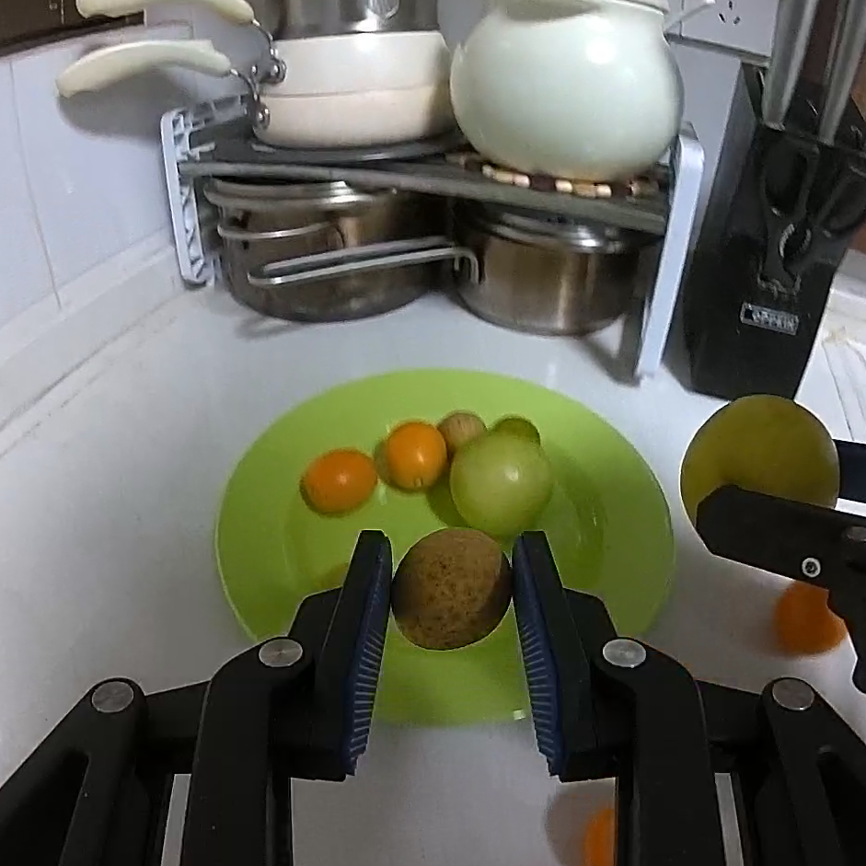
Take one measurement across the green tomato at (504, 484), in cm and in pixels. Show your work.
Physical size ≈ 4.9 cm
Edges: (453, 460), (547, 505)
Apparent size = √((547 - 453)² + (505 - 460)²) = 104 px
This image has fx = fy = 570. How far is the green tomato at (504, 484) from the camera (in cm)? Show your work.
Depth = focal length · physical size / apparent size = 570 · 4.9 / 104 = 26.9 cm
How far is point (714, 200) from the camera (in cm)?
37.5
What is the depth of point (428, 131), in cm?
37.8
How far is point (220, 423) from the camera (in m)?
0.335
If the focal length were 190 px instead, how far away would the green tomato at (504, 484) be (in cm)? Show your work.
Depth = focal length · physical size / apparent size = 190 · 4.9 / 104 = 9.0 cm
